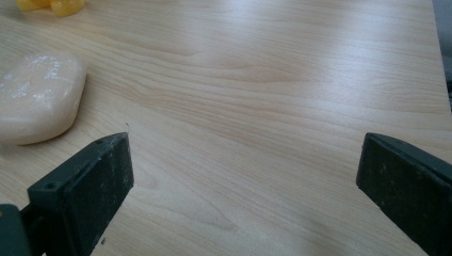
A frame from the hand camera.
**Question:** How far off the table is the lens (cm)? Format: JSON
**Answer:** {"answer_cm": 12.0}

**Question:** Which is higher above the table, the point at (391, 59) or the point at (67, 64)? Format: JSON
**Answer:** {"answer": "point at (67, 64)"}

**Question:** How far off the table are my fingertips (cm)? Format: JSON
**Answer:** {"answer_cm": 3.0}

